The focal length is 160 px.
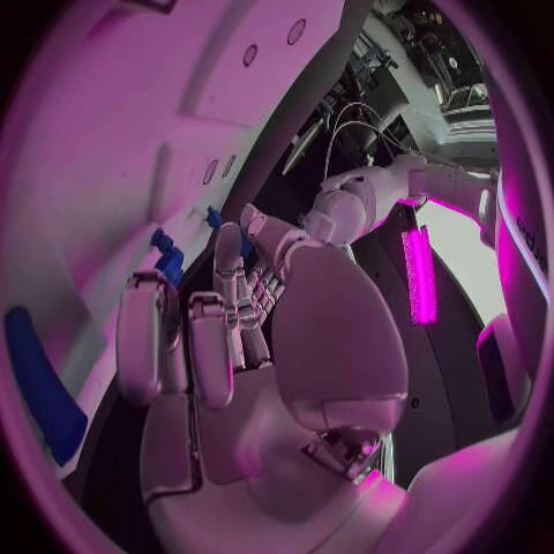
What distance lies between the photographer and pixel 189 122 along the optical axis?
67 mm

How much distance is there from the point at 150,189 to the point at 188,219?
0.088m

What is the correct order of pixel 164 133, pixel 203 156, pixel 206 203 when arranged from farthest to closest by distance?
1. pixel 206 203
2. pixel 203 156
3. pixel 164 133

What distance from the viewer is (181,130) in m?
0.066

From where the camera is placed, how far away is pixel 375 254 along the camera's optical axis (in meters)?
2.042

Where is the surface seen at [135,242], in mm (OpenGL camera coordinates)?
(-100, 20, -86)

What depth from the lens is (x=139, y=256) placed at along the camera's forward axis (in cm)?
9.9

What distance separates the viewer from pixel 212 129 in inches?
3.47

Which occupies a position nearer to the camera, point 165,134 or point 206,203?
point 165,134

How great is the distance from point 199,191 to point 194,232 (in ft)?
0.296

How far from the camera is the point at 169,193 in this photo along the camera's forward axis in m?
0.088

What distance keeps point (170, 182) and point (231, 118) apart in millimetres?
62

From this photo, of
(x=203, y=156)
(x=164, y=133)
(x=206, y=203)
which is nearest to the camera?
(x=164, y=133)

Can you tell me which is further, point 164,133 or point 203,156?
point 203,156

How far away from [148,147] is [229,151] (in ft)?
0.309

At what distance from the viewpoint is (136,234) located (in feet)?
0.274

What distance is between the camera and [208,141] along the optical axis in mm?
92

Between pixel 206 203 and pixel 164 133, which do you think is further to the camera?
pixel 206 203

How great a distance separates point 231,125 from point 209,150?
0.088ft

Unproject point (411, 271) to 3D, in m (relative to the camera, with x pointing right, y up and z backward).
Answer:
(0.641, 0.018, -0.551)

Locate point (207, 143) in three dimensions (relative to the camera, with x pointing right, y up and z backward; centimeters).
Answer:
(-4.8, 7.9, -9.3)

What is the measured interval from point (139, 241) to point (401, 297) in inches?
85.65

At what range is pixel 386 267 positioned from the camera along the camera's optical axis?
1.810m
